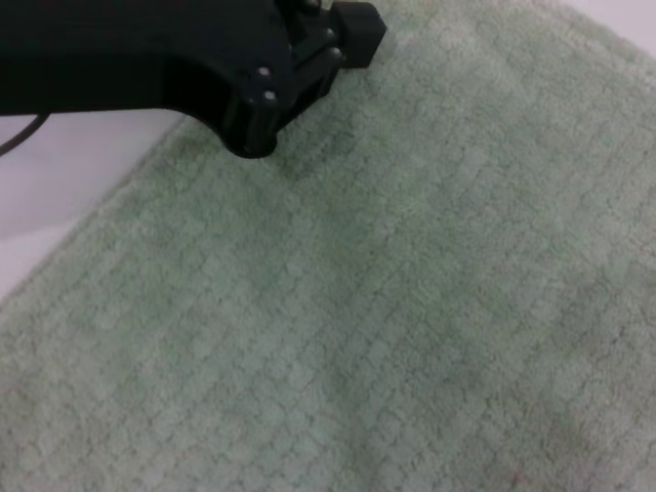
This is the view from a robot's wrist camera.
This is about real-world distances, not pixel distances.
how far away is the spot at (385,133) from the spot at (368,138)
0.3 in.
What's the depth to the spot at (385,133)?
9.4 in.
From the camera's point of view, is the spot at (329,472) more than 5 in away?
Yes.
